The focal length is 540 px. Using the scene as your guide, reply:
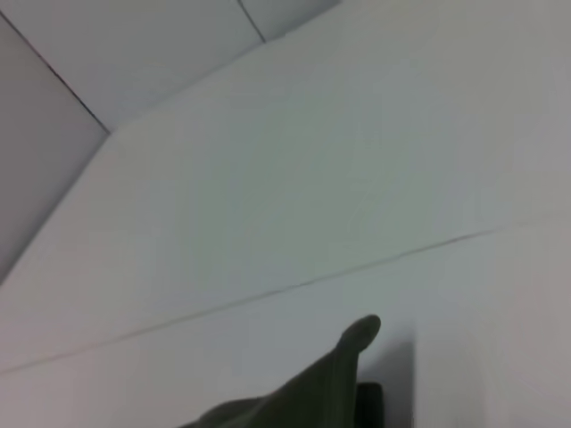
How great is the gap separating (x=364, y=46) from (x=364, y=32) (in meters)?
0.047

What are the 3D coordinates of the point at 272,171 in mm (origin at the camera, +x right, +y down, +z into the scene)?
(-19, -45, 565)

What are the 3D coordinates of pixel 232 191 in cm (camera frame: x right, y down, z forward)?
(-6.4, -2.6, 59.2)

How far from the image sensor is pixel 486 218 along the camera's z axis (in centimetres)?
33.6

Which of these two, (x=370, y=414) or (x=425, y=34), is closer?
(x=370, y=414)

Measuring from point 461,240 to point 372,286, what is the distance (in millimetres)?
63

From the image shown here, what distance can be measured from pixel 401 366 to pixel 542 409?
7.8 cm

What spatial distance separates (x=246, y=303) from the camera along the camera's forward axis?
426 millimetres

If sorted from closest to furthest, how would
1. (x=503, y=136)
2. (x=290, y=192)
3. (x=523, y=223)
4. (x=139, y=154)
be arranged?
(x=523, y=223) → (x=503, y=136) → (x=290, y=192) → (x=139, y=154)

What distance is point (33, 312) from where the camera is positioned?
27.29 inches

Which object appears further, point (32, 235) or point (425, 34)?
point (32, 235)

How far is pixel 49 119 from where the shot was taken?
1.018 meters

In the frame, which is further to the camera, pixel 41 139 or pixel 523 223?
pixel 41 139

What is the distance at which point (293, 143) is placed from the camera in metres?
0.586

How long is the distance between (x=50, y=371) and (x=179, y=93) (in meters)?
0.618

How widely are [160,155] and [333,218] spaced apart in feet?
1.575

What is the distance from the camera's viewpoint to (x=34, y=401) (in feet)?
1.724

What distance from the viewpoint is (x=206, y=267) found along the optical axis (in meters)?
0.507

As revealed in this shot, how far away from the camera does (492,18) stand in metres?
0.516

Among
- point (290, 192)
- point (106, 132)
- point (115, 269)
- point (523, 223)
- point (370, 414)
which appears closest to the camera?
point (370, 414)

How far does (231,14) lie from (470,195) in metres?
0.670

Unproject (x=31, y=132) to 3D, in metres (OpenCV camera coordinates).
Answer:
(-0.466, -0.149, 0.982)

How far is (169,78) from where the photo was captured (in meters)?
1.011
